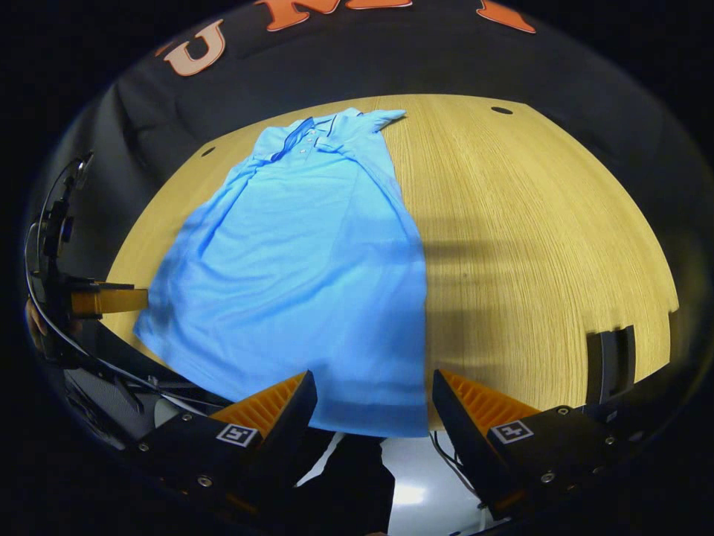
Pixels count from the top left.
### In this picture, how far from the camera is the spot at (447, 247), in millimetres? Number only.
197

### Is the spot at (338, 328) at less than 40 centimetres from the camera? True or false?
true

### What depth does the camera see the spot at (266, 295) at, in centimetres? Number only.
20.8

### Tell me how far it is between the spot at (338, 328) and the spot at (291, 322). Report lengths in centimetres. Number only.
4.2

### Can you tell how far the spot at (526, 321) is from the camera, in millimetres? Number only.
146

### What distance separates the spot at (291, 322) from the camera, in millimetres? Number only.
188

